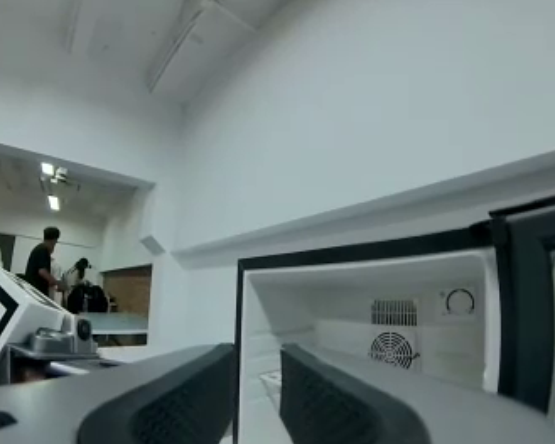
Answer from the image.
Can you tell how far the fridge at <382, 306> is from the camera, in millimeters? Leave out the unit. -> 476
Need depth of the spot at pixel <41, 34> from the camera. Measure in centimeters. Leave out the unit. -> 164.3
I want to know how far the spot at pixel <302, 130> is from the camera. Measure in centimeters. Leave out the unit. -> 124.8
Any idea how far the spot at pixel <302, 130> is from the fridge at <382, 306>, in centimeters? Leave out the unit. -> 99.3
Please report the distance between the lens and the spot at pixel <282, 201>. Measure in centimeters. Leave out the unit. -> 127.3
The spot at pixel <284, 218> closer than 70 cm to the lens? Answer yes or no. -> no
